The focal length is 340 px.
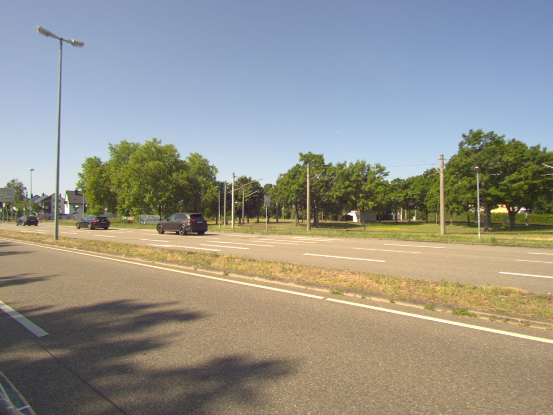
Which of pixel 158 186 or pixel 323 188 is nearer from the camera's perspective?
pixel 323 188

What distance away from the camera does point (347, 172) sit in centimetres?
4288

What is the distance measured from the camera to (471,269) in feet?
30.8

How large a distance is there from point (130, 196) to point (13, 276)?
51149 millimetres

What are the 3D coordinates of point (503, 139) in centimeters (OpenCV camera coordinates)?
(2633, -767, 4069)

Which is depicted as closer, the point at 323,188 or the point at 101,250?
the point at 101,250

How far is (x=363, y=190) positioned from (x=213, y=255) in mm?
32436

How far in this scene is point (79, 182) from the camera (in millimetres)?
67924

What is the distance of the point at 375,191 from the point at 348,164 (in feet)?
15.4

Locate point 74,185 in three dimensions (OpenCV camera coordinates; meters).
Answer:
(-40.41, -4.17, 67.90)

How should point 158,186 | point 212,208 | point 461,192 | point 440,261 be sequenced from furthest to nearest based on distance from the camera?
1. point 212,208
2. point 158,186
3. point 461,192
4. point 440,261

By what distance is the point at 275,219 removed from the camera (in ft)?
260

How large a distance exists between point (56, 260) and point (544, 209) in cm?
9462

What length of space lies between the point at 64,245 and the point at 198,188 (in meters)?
47.3

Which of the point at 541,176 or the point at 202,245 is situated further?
the point at 541,176

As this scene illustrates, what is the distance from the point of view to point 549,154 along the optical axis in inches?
1689

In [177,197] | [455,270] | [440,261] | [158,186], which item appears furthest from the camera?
[177,197]

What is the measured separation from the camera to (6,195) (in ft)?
224

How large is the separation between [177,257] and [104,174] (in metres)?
61.8

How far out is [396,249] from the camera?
16007 millimetres

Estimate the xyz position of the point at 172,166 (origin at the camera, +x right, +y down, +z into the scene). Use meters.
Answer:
(-19.39, -7.41, 63.63)

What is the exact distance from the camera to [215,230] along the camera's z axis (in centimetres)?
3202

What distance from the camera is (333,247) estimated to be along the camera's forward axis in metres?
16.7
